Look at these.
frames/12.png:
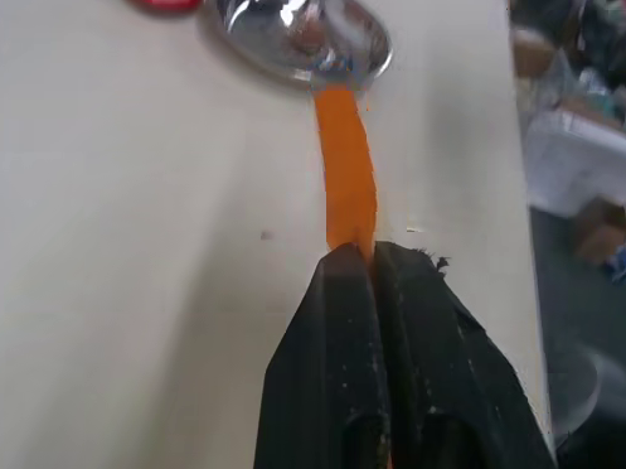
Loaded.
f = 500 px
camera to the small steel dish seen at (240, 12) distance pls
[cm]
around 37.5cm
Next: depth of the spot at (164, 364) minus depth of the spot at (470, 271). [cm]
around -9.3cm
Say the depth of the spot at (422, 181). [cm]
around 33.5cm
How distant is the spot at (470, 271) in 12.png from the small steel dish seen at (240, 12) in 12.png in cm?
around 25.7cm
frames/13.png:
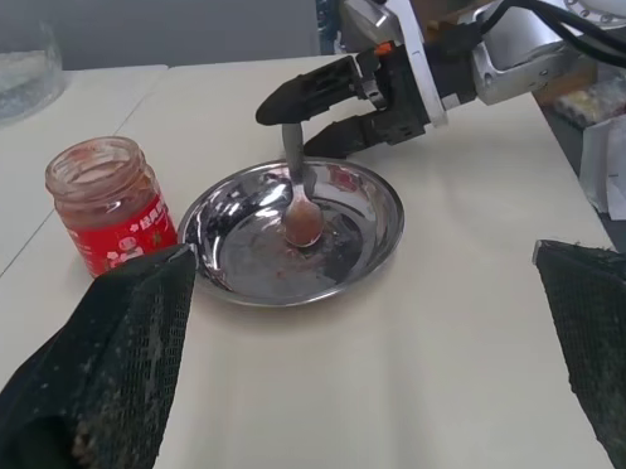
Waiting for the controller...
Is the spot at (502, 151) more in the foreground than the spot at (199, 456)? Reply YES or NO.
NO
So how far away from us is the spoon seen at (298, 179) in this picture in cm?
around 36.3cm
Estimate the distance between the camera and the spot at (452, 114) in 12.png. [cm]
around 39.7cm
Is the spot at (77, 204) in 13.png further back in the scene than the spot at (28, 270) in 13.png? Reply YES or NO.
NO
